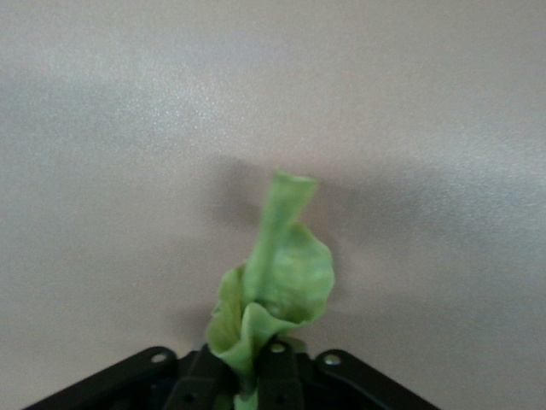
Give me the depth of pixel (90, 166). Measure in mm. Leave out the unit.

148

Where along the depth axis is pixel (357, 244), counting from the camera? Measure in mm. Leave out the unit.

149

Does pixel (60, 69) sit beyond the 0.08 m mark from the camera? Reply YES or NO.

YES.

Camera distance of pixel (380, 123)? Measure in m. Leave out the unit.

0.141

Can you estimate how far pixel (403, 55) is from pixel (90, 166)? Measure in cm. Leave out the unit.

14.4

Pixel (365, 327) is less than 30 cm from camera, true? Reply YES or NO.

YES.

